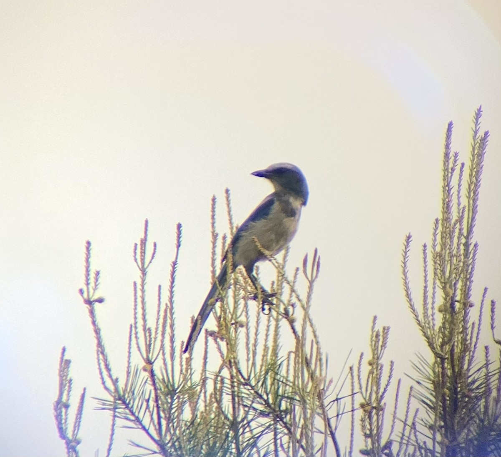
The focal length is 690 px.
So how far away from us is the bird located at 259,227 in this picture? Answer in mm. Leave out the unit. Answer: 801
